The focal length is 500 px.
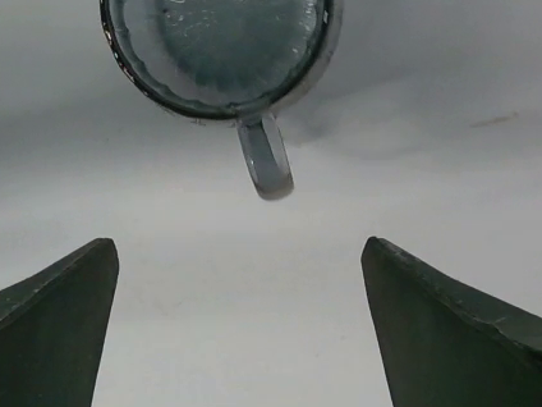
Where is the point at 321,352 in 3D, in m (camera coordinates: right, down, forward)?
(0.031, 0.093, 0.318)

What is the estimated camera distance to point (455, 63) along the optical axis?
262 mm

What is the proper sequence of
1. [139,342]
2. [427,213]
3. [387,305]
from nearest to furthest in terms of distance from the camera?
[387,305] < [427,213] < [139,342]

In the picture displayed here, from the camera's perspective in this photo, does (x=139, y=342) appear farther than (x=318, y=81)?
Yes

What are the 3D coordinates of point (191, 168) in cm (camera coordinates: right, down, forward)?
(-4.4, -1.9, 27.4)

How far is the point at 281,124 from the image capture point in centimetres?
26.8

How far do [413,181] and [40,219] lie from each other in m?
0.21

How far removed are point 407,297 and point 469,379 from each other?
1.21 inches

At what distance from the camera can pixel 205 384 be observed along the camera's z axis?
1.058 feet

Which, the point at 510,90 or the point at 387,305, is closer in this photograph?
the point at 387,305

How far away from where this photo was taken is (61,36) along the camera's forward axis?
0.811ft

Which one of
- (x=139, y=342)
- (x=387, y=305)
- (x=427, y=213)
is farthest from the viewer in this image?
(x=139, y=342)

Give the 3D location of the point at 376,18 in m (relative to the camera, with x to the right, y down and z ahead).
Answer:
(0.053, -0.093, 0.252)

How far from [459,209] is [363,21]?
0.12 m

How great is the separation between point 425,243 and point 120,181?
0.18 m

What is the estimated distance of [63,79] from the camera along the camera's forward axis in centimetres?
25.4

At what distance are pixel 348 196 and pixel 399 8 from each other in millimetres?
101

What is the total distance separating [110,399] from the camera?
0.32 m

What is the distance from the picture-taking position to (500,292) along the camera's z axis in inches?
12.18

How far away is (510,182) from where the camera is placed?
0.29m

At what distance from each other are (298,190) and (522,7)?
14.6cm

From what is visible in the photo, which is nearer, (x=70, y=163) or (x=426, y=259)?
(x=70, y=163)

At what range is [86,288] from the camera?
120 millimetres
